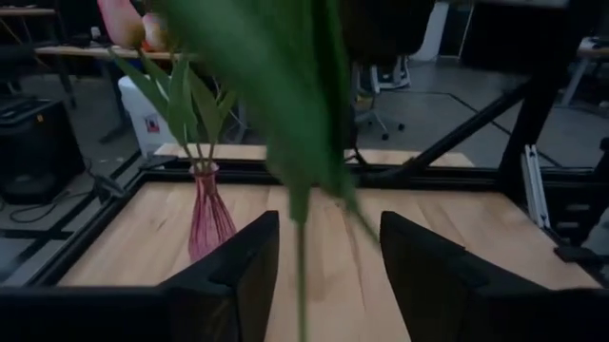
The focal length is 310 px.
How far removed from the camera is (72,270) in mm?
405

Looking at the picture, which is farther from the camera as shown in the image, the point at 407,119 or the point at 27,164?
the point at 407,119

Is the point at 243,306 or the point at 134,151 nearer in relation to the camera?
the point at 243,306

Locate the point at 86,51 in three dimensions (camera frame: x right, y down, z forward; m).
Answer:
(-1.691, -0.937, 2.336)

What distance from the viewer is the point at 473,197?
60.0cm

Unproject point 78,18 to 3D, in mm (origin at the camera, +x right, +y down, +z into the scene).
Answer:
(-2213, -1509, 2955)

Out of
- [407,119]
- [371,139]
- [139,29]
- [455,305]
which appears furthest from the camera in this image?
[407,119]

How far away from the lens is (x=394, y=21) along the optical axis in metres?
0.127

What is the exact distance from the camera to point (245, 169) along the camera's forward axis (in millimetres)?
629

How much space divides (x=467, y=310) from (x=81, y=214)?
86.15 inches

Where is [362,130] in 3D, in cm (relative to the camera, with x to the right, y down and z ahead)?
(54.7, -42.4, 303.3)

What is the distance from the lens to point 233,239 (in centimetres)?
8.1

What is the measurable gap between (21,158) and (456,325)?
2393 mm

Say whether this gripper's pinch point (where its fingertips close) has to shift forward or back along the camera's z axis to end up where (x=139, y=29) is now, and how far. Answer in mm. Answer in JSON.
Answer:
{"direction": "forward", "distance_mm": 168}

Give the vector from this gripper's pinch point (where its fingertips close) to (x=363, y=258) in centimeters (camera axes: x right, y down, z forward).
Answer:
(7.2, 10.4, 33.5)

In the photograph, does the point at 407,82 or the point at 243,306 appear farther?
the point at 407,82

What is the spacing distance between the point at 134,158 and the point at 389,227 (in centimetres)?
267.7

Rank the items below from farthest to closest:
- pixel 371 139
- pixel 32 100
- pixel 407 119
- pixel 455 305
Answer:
pixel 407 119 > pixel 371 139 > pixel 32 100 > pixel 455 305

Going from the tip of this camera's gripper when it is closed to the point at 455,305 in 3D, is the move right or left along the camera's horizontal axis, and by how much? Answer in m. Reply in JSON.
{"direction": "right", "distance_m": 0.020}

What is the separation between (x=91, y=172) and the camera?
2.182 metres

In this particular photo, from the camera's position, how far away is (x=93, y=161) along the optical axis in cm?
231.3

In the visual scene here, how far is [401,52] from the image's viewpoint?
135 millimetres

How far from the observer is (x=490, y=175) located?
0.638 metres

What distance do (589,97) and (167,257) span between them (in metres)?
5.060

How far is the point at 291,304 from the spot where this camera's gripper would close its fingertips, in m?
0.302

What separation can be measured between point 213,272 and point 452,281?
0.049m

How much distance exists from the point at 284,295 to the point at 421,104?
3969mm
